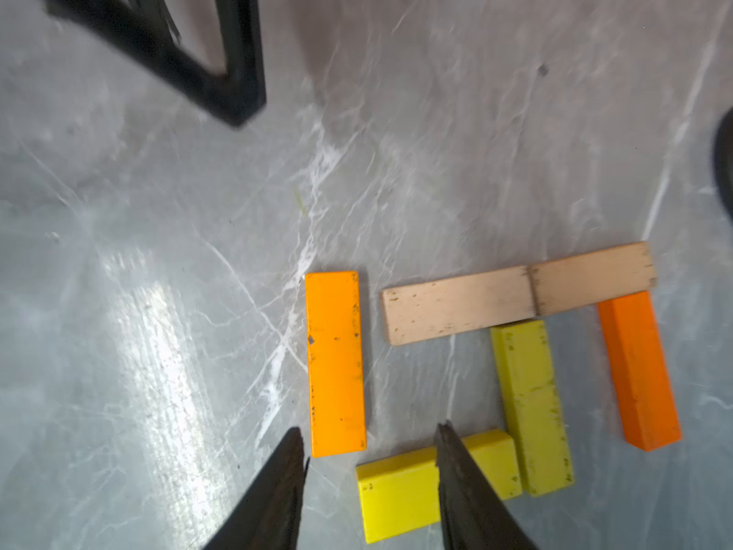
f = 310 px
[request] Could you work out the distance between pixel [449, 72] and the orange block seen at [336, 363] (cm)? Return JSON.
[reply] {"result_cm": 18.9}
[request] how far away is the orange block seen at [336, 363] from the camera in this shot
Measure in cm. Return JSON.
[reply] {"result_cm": 16.6}
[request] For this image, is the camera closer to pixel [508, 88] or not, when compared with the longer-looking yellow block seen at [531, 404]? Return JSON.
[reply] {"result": false}
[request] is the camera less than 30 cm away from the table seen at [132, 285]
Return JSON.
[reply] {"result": true}
